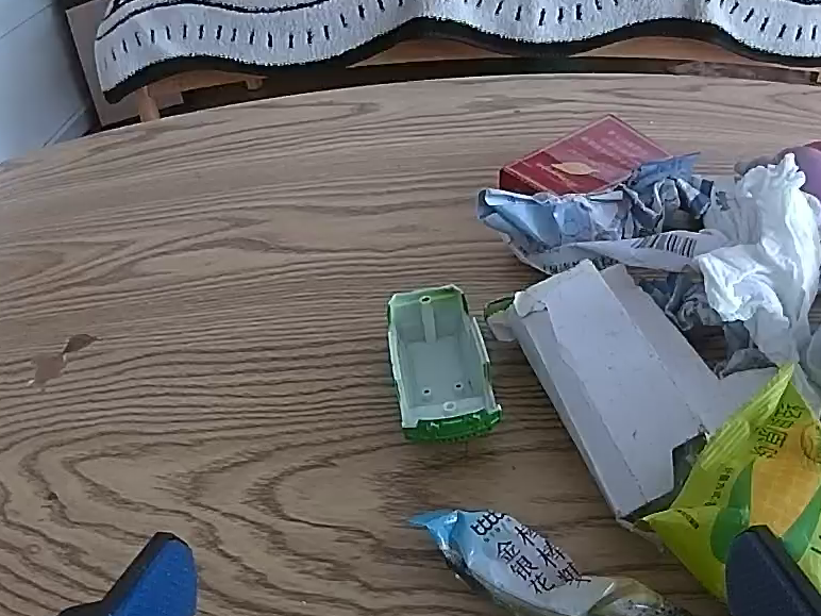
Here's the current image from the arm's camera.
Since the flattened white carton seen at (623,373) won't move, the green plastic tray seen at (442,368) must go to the right in the image to meet it.
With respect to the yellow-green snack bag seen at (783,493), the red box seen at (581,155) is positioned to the left in the frame.
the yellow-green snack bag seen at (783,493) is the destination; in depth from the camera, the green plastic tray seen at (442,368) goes closer
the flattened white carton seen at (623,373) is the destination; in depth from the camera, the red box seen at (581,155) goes closer
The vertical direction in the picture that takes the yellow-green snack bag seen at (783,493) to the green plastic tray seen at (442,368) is up.
